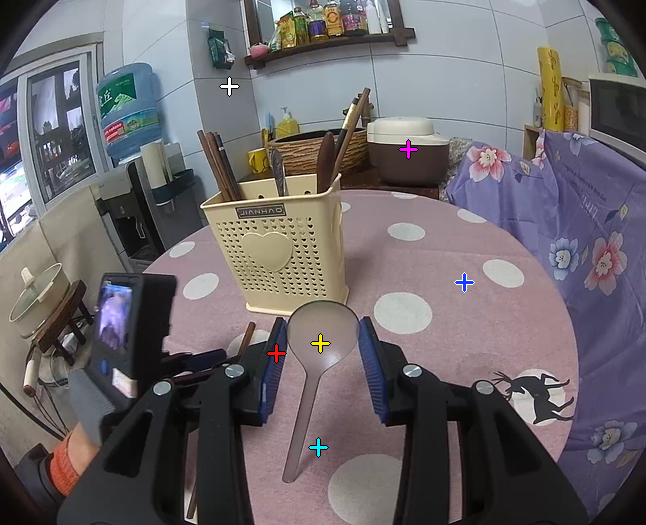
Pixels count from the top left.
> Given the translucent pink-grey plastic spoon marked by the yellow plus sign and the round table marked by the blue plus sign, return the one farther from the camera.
Measured from the camera, the farther of the translucent pink-grey plastic spoon marked by the yellow plus sign and the round table marked by the blue plus sign is the round table.
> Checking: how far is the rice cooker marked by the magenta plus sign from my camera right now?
By my estimate, the rice cooker marked by the magenta plus sign is 22.0 inches from the camera.
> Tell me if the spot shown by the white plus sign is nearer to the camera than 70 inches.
yes
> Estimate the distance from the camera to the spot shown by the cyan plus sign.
From the lens, the spot shown by the cyan plus sign is about 6.6 inches away.
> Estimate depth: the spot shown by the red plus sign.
From the lens, the spot shown by the red plus sign is about 3.9 inches away.
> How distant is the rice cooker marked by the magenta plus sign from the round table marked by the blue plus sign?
The vector from the round table marked by the blue plus sign to the rice cooker marked by the magenta plus sign has a length of 15.9 inches.
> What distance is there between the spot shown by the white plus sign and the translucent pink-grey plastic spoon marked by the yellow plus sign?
The distance of the spot shown by the white plus sign from the translucent pink-grey plastic spoon marked by the yellow plus sign is about 45.8 inches.
